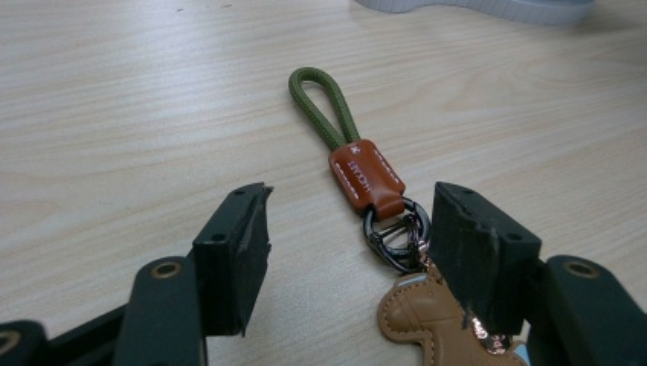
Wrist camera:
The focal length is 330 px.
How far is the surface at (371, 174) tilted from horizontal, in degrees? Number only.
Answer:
8
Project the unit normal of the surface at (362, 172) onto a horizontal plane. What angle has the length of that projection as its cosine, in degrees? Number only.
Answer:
76
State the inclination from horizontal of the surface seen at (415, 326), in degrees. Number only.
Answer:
26
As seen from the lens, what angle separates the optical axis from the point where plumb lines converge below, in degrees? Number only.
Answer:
38
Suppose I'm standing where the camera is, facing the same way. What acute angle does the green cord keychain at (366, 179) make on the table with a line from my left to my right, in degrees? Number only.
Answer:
68
